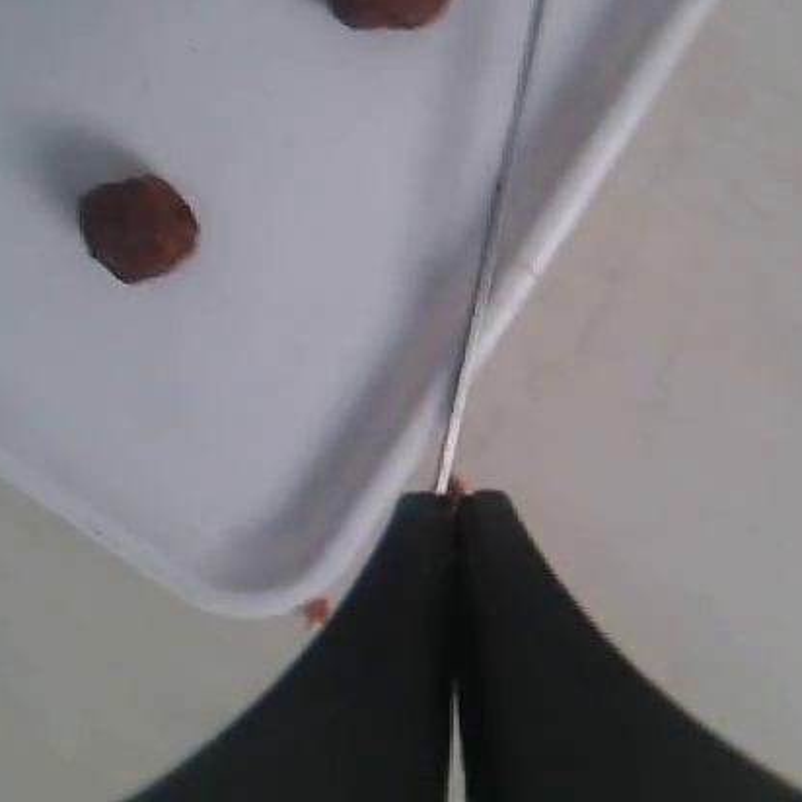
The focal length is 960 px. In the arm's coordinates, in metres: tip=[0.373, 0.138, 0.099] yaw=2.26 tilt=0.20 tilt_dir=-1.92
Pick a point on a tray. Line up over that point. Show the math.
Tray: at (36, 43)
Where the gripper would land: (492, 358)
Error right in the image ≈ -0.113 m
Error up in the image ≈ 0.069 m
Image right, in the arm's axes = (cos(yaw), sin(yaw)) = (cos(2.26), sin(2.26)) = (-0.636, 0.772)
Image up, in the arm's axes = (-sin(yaw), cos(yaw)) = (-0.772, -0.636)
Move = error right × image right + error up × image up = -0.113 × (-0.636, 0.772) + 0.069 × (-0.772, -0.636) = (0.019, -0.131) m
Goal = tip + move = (0.373, 0.138) + (0.019, -0.131) = (0.392, 0.007) m
Distance to move = √(0.019² + (-0.131)²) = 0.132 m
Already lined up (within 0.02 m)? 0.132 ≥ 0.02, so no
